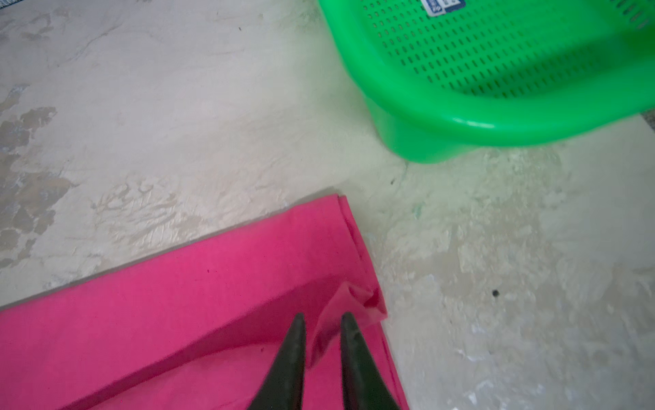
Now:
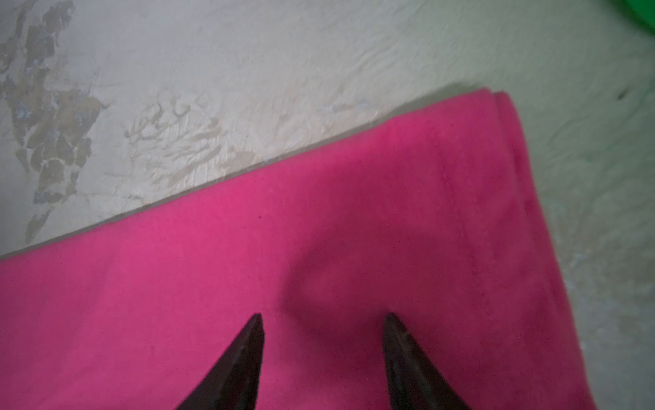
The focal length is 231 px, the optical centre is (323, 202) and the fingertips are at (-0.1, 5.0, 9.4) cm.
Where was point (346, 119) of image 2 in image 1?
[263, 194]
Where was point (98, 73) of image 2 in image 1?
[71, 161]
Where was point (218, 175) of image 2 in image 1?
[172, 233]
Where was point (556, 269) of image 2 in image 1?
[374, 273]
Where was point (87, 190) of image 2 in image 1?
[44, 253]
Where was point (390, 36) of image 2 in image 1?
[287, 149]
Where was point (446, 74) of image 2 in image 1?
[317, 171]
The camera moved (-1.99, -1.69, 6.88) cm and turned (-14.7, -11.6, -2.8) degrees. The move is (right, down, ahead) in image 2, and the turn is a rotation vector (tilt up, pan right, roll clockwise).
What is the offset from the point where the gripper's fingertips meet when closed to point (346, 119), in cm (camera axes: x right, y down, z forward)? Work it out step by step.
Same point in image 1: (263, 194)
Lens distortion: small
Without the rotation = (263, 194) rotated by (14.7, 11.6, 2.8) degrees = (312, 132)
Shift in x = 312 - 346 = -34 px
Pixels from centre = 312 - 323 = -11 px
Depth = (focal length * move right - pixels from centre * move ahead) / shift = (231 * (-1.99) - (-11) * 6.88) / (-34) = (-459.69 - (-75.68)) / (-34) = -384.01 / (-34) = 11.3 cm
Right of the camera ≈ 1.1 cm
Down from the camera ≈ -3.8 cm
From the fingertips = (right, down, depth) - fingertips = (1.1, -3.8, 11.3) - (-0.1, 5.0, 9.4) = (1.2, -8.8, 1.9) cm
Between the fingers? no
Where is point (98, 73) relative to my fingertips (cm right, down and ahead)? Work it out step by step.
Same point in image 1: (71, 161)
Lens distortion: small
Without the rotation = (71, 161) rotated by (14.7, 11.6, 2.8) degrees = (145, 98)
Shift in x = 145 - 98 = 47 px
Pixels from centre = 145 - 323 = -178 px
Depth = (focal length * move right - pixels from centre * move ahead) / shift = (231 * (-1.99) - (-178) * 6.88) / 47 = (-459.69 - (-1224.64)) / 47 = 764.95 / 47 = 16.3 cm
Right of the camera ≈ -16.0 cm
Down from the camera ≈ -8.6 cm
From the fingertips = (right, down, depth) - fingertips = (-16.0, -8.6, 16.3) - (-0.1, 5.0, 9.4) = (-15.9, -13.6, 6.9) cm
Between the fingers? no
